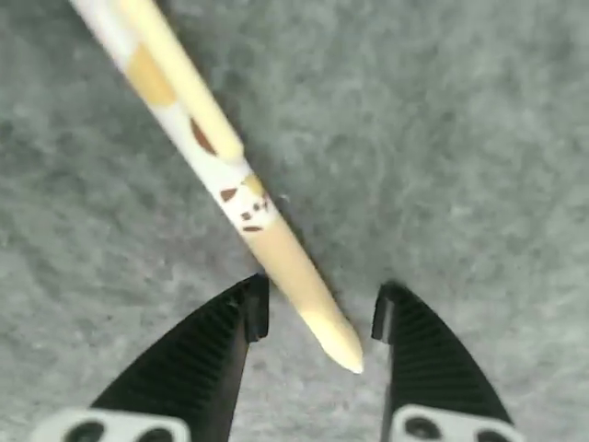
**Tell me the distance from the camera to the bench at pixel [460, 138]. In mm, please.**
93 millimeters

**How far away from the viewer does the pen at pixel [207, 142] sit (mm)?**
84 millimeters

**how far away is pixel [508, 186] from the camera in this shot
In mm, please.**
99 millimeters

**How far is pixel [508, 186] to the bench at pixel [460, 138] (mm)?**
18 millimeters

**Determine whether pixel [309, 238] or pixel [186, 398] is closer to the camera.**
pixel [186, 398]

